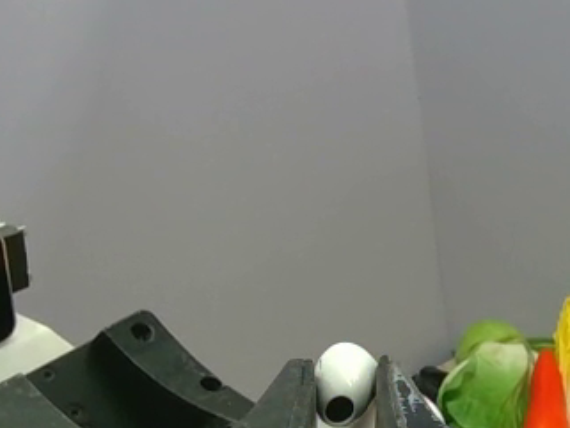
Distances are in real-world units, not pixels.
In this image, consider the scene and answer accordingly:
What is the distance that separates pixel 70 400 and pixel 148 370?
26 millimetres

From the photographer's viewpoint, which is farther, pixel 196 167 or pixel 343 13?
pixel 343 13

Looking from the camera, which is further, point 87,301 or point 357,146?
point 357,146

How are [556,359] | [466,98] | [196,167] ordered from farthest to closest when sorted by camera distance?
[466,98] > [196,167] > [556,359]

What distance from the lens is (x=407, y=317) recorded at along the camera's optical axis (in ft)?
3.37

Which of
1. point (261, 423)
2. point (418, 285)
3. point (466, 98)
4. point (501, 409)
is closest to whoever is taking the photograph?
point (261, 423)

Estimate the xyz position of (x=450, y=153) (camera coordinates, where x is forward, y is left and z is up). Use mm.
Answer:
(975, -232, 84)

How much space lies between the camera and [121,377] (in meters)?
0.23

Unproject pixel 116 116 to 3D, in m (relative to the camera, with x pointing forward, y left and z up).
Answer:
(0.791, 0.180, 0.103)

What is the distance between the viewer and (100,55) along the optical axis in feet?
2.56

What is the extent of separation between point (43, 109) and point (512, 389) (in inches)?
21.44

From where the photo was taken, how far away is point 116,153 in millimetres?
793

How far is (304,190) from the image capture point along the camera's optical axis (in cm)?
91.8

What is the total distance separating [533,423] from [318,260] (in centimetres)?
41.0

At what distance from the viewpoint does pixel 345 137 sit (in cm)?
94.6

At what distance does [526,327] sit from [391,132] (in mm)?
329

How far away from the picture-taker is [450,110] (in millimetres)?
953

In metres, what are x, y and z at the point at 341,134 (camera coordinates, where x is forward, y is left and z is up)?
(0.942, -0.077, 0.104)

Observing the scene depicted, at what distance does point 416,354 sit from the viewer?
1041mm

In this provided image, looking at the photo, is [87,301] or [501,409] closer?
[501,409]

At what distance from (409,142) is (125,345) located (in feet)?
2.67

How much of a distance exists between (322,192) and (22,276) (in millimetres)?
695

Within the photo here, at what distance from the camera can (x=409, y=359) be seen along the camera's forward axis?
3.396 ft
